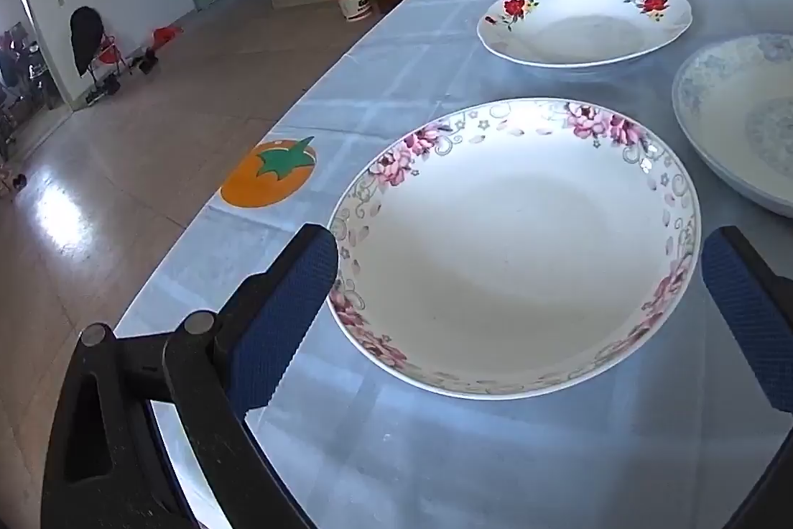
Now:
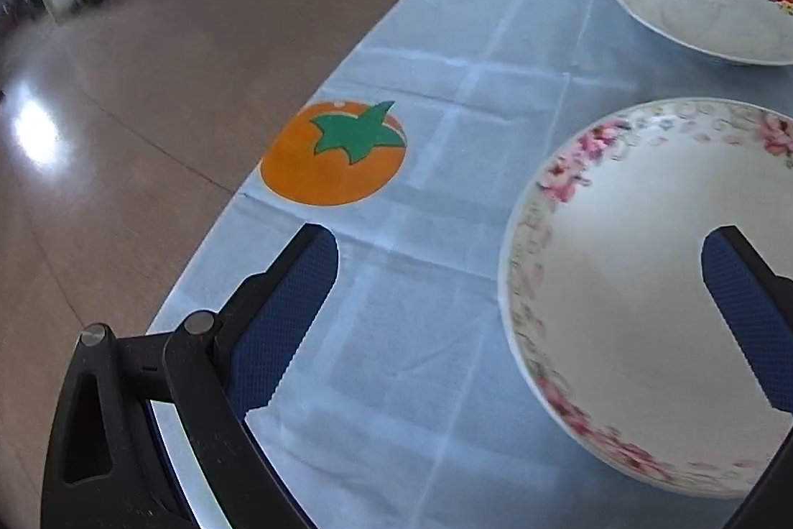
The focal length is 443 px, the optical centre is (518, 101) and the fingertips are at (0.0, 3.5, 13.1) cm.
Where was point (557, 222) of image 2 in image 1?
[387, 199]
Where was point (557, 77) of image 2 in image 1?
[430, 105]
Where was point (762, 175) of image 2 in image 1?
[574, 156]
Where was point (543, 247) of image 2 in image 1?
[372, 215]
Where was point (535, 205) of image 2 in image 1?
[365, 185]
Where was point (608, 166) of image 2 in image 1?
[433, 160]
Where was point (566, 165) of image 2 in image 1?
[394, 158]
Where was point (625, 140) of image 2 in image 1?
[447, 139]
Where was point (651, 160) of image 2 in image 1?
[473, 154]
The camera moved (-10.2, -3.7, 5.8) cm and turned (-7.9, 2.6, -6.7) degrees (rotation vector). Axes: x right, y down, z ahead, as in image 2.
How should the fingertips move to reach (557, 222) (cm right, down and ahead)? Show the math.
Same point in image 1: (387, 199)
Lens distortion: small
Corrected for the turn = (387, 199) rotated by (7.9, -2.6, 6.7) degrees = (360, 121)
Disparity in x = 360 - 557 = -197 px
Pixels from centre = 360 - 518 = -158 px
Depth = (focal length * move right - pixels from centre * move ahead) / disparity = (443 * (-10.2) - (-158) * 5.8) / (-197) = (-4518.6 - (-916.4)) / (-197) = -3602.2 / (-197) = 18.3 cm
Right of the camera = (x - centre x) * depth / focal length = (557 - 518) * 18.3 / 443 = 1.6 cm
Down from the camera = (y - centre y) * depth / focal length = (222 - 101) * 18.3 / 443 = 5.0 cm
From the fingertips = (right, down, depth) - fingertips = (1.6, 5.0, 18.3) - (0.0, 3.5, 13.1) = (1.6, 1.5, 5.2) cm
If I closed now, would that point be between the fingertips? no
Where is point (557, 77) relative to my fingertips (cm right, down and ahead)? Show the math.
Same point in image 1: (430, 105)
Lens distortion: small
Corrected for the turn = (430, 105) rotated by (7.9, -2.6, 6.7) degrees = (412, 32)
Disparity in x = 412 - 557 = -145 px
Pixels from centre = 412 - 518 = -106 px
Depth = (focal length * move right - pixels from centre * move ahead) / disparity = (443 * (-10.2) - (-106) * 5.8) / (-145) = (-4518.6 - (-614.8)) / (-145) = -3903.8 / (-145) = 26.9 cm
Right of the camera = (x - centre x) * depth / focal length = (557 - 518) * 26.9 / 443 = 2.4 cm
Down from the camera = (y - centre y) * depth / focal length = (77 - 101) * 26.9 / 443 = -1.5 cm
From the fingertips = (right, down, depth) - fingertips = (2.4, -1.5, 26.9) - (0.0, 3.5, 13.1) = (2.4, -5.0, 13.8) cm
If I closed now, would that point be between the fingertips? no
